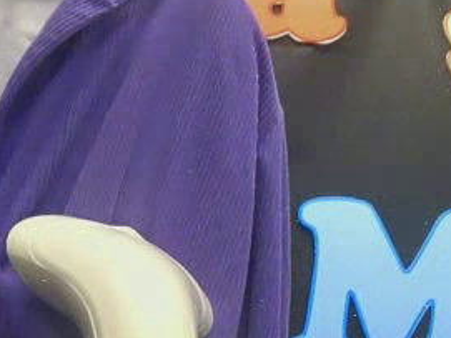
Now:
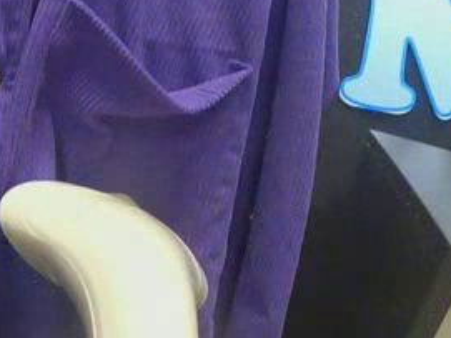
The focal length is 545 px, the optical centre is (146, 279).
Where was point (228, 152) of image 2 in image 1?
out of view
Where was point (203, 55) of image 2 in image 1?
out of view
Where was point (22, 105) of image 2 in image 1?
out of view
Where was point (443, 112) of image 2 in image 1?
out of view
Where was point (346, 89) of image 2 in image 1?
out of view
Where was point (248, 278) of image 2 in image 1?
out of view
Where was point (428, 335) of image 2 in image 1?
out of view
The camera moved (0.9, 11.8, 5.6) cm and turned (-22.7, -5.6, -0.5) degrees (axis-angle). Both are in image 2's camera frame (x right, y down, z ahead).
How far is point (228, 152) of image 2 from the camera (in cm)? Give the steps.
Same point in image 1: out of view, so can't triangulate
Depth by eye: about 27.5 cm
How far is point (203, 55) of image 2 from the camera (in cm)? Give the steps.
Same point in image 1: out of view, so can't triangulate
Depth by eye: about 25.7 cm
